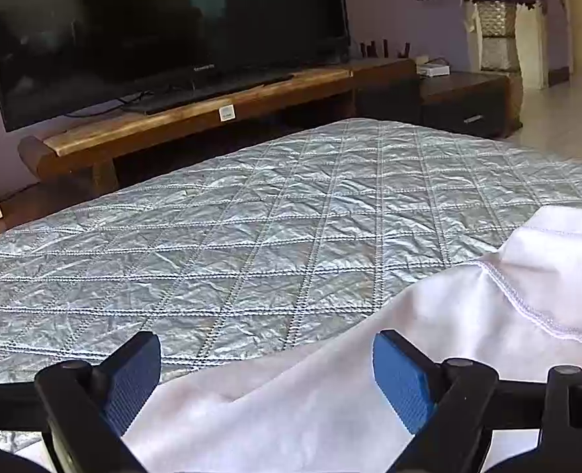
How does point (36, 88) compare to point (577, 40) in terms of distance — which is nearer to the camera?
point (36, 88)

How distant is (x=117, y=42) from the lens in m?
1.064

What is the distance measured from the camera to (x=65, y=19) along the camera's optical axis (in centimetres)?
96.6

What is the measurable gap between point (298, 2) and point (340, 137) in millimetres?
914

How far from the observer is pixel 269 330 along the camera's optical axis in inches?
10.94

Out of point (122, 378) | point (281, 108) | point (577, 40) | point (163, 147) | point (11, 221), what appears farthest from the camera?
point (577, 40)

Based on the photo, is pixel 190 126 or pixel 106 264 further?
pixel 190 126

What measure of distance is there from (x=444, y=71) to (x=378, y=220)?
175.1 cm

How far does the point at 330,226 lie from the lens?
396 mm

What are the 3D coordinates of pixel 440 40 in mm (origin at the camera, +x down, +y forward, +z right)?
(-915, 2048, 715)

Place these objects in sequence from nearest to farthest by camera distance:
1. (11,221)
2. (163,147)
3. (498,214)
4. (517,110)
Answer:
(498,214) < (11,221) < (163,147) < (517,110)

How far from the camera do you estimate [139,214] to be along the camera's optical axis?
0.486 meters

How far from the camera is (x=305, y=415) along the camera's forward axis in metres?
0.191

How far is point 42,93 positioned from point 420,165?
91.6cm

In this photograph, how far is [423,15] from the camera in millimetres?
1946

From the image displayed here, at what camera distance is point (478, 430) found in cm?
7.4

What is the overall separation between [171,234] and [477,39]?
7.084ft

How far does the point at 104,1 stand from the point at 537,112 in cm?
211.6

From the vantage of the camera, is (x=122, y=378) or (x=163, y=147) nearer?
(x=122, y=378)

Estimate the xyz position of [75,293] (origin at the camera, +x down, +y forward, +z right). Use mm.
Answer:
(46, 349, -169)

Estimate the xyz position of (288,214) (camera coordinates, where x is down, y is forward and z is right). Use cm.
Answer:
(-2.0, 43.3, -0.2)

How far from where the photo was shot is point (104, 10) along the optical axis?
1016mm

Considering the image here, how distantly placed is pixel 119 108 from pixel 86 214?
780mm
